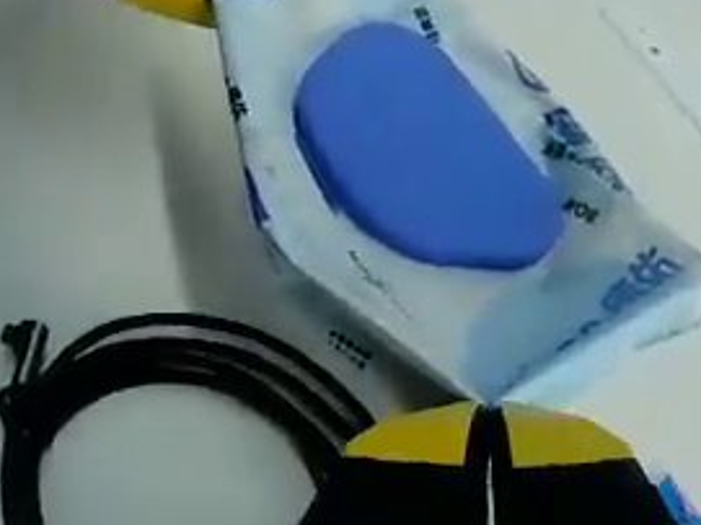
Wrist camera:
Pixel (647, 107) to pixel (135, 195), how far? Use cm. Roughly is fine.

34

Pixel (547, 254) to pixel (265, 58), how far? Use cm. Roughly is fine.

12

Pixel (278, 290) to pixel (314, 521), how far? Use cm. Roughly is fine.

14

